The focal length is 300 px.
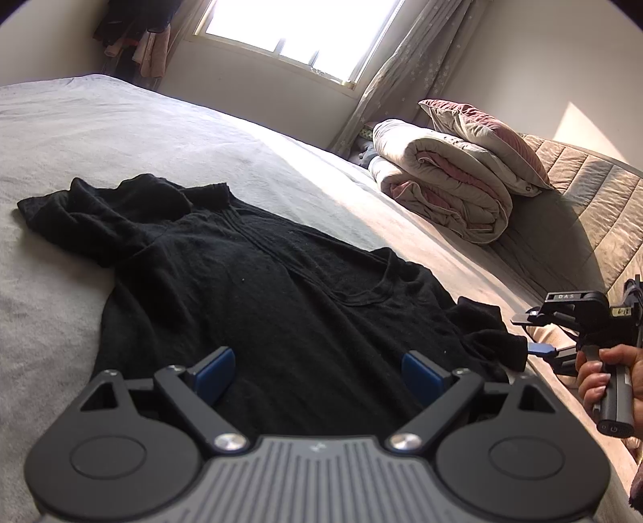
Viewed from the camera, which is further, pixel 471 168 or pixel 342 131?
pixel 342 131

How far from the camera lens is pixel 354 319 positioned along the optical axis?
22.9 centimetres

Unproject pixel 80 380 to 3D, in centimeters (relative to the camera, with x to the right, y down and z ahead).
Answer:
(-10.1, 4.1, 9.3)

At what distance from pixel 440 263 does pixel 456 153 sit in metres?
0.56

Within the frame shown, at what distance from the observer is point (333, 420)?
0.462 ft

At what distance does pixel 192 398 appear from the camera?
77 millimetres

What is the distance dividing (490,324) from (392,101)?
2.27m

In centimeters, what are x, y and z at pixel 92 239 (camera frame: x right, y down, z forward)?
(-14.0, -2.7, 14.8)

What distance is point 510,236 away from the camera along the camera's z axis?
98.7 cm

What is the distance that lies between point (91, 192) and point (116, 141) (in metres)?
0.22

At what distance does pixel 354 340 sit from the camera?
202 mm

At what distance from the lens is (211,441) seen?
0.201 feet

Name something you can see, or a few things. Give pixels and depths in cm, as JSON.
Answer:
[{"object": "black sweater", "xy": [257, 290], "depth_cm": 20.3}, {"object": "bed", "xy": [120, 133], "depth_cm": 37.7}]

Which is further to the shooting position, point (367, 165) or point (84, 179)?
point (367, 165)

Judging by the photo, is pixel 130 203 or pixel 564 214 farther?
pixel 564 214

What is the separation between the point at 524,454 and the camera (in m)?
0.05

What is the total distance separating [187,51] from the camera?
5.380 ft
